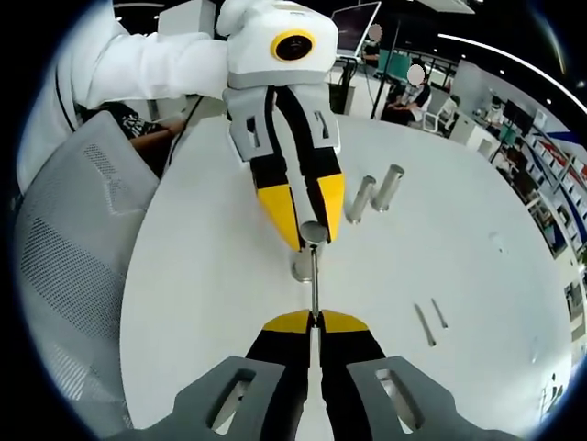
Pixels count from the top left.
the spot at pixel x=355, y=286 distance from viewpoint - 0.179 meters
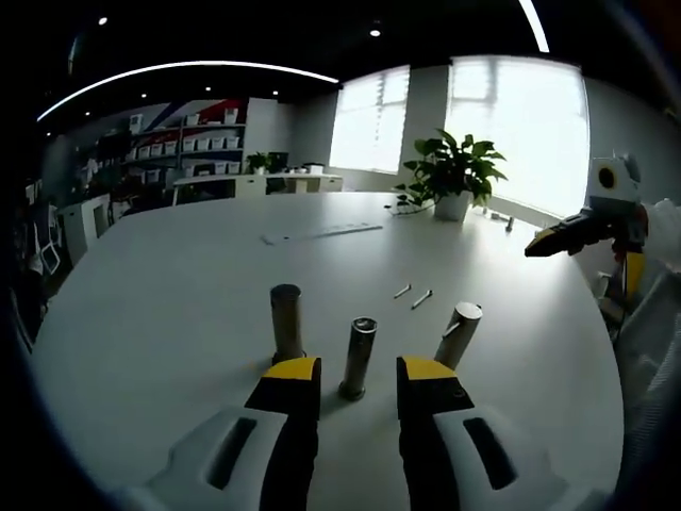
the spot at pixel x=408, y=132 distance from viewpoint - 2.672 meters
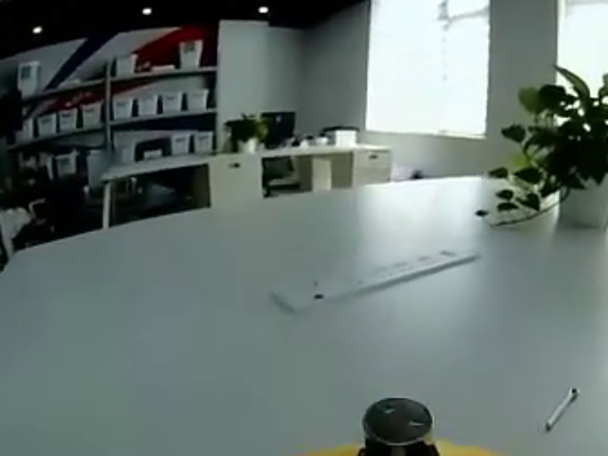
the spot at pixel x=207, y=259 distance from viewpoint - 0.560 meters
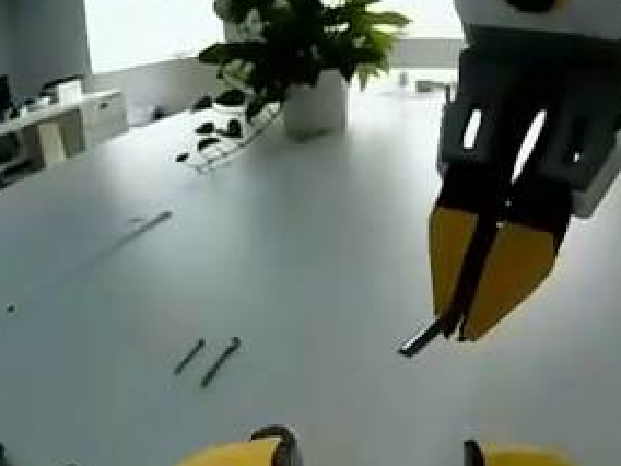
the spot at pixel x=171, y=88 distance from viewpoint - 3.412 meters
